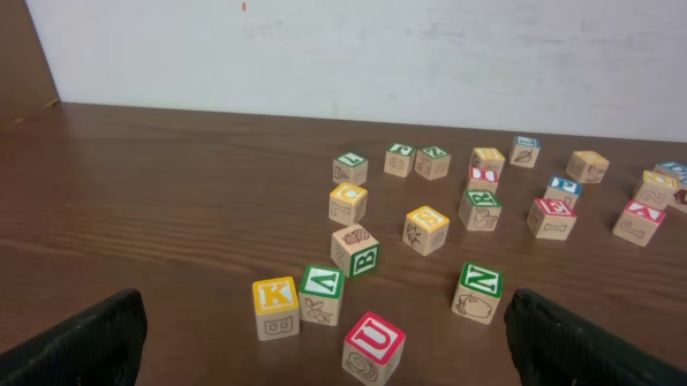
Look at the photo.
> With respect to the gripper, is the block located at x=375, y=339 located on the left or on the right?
Right
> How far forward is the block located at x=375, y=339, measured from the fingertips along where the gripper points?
99 millimeters
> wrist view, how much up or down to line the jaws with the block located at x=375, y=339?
Down by 125 millimeters
